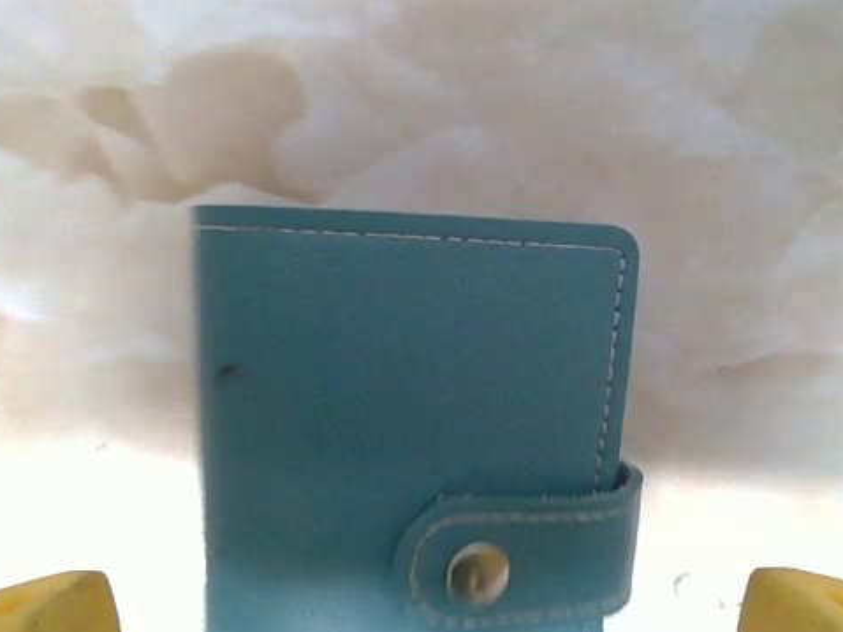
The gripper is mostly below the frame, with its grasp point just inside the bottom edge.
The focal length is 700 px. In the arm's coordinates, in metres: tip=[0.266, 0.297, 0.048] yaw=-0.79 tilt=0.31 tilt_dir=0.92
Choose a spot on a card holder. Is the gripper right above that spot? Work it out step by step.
Card holder: at (423, 493)
Spot straight below the gripper: (433, 561)
Error right in the picture ≈ -0.002 m
Error up in the picture ≈ 0.011 m
Picture right, in the arm's axes = (cos(yaw), sin(yaw)) = (cos(-0.79), sin(-0.79)) = (0.704, -0.710)
Picture up, in the arm's axes = (-sin(yaw), cos(yaw)) = (0.710, 0.704)
Move = error right × picture right + error up × picture up = -0.002 × (0.704, -0.710) + 0.011 × (0.710, 0.704) = (0.006, 0.009) m
New position = tip + move = (0.266, 0.297) + (0.006, 0.009) = (0.272, 0.306) m
Length of the move = √(0.006² + 0.009²) = 0.011 m
Lined up (within 0.02 m)? 0.011 < 0.02, so yes
